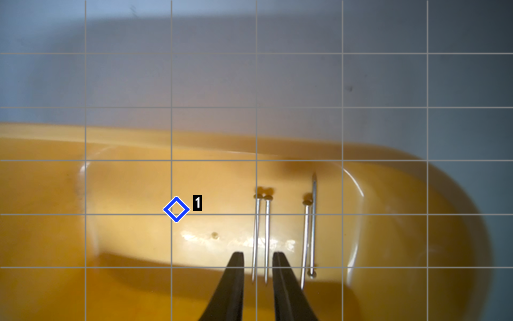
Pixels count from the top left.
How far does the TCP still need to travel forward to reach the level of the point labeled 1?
Approx. 1.9 in

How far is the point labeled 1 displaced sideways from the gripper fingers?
Left: 2.5 in

